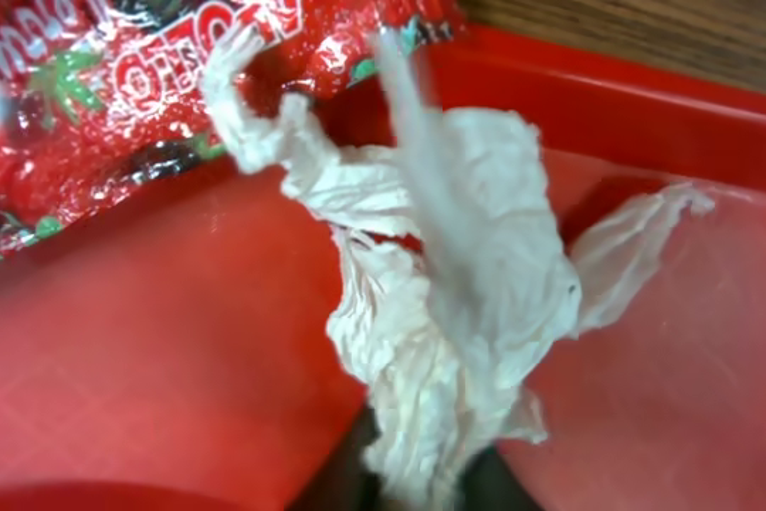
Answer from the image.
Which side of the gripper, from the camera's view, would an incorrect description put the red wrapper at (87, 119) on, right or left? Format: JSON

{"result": "right"}

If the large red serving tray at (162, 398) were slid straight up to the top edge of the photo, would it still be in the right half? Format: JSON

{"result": "no"}

